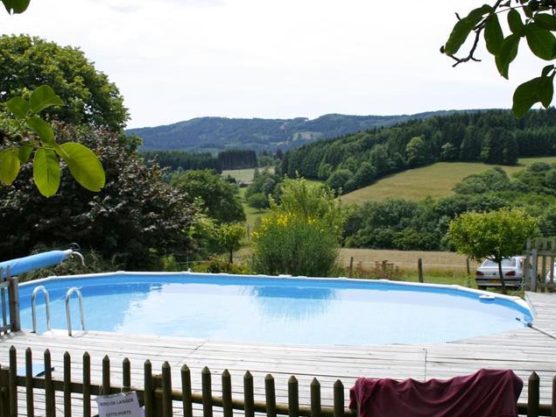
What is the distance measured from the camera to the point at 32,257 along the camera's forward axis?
1213 cm

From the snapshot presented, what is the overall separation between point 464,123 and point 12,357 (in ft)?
189

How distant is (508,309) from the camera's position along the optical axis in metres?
11.0

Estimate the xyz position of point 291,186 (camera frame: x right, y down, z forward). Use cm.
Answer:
(36, -61, 1827)

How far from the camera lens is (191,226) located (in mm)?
18054

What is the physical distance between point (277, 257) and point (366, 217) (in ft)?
92.1

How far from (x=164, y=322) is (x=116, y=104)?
15.7 m

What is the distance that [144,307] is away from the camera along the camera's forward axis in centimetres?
1258

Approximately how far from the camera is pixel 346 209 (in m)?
21.1

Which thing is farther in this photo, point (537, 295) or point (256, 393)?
point (537, 295)

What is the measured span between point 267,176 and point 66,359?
55.6 meters

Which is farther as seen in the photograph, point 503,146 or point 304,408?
point 503,146

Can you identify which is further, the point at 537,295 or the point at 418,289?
the point at 418,289

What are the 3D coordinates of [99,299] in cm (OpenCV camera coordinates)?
(-345, 175, 1306)

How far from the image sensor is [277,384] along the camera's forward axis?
6105 millimetres

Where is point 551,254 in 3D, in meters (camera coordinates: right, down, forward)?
(4.27, 0.72, 10.39)

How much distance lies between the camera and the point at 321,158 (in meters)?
60.6

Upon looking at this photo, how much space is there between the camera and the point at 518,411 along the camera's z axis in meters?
3.43

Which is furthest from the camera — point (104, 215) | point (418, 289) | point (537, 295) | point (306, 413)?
point (104, 215)

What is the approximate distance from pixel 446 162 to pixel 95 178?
57762 millimetres

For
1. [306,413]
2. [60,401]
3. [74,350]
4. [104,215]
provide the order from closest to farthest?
[306,413] < [60,401] < [74,350] < [104,215]

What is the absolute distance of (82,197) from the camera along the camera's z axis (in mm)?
16320

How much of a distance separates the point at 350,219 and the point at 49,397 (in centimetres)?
3787
